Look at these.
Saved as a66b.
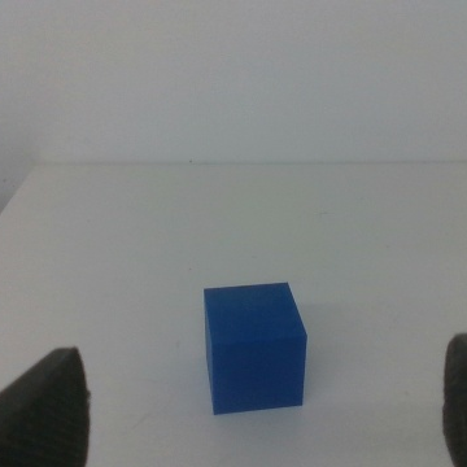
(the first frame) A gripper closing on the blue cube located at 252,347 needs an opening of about 53 millimetres.
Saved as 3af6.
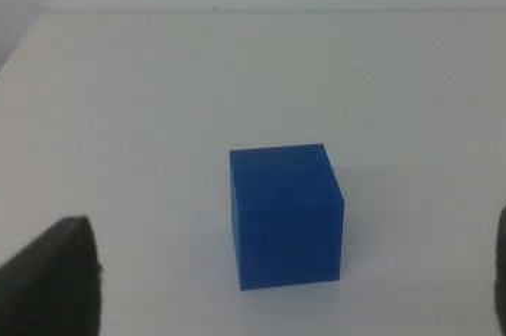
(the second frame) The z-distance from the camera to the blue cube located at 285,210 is 306 millimetres.
